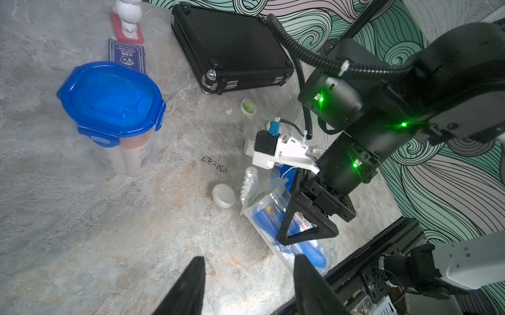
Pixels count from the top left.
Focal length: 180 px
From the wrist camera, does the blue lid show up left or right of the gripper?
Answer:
left
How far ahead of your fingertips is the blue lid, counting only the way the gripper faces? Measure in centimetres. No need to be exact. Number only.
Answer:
13
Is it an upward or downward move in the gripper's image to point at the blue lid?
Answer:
up
